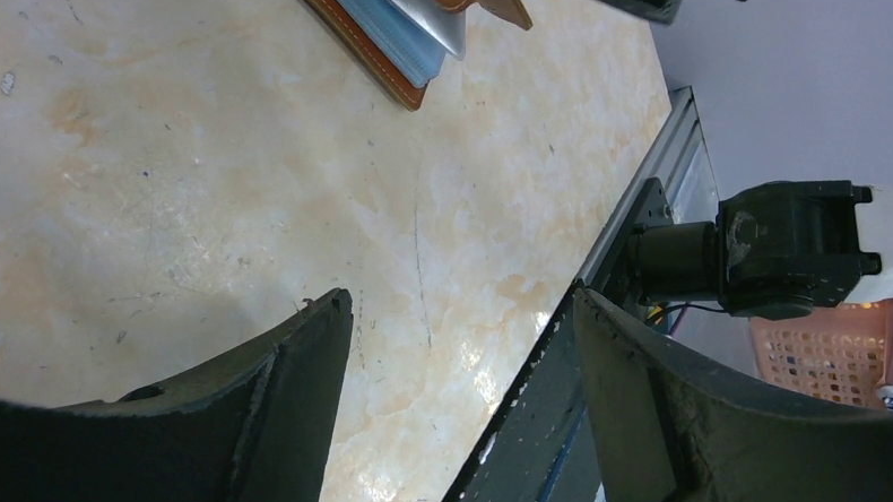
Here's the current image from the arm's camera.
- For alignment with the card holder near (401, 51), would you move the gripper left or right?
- Left
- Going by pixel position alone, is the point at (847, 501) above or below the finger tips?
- Below
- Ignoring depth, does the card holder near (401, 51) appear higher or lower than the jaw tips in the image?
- Higher
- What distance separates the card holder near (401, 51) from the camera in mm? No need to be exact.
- 214 mm
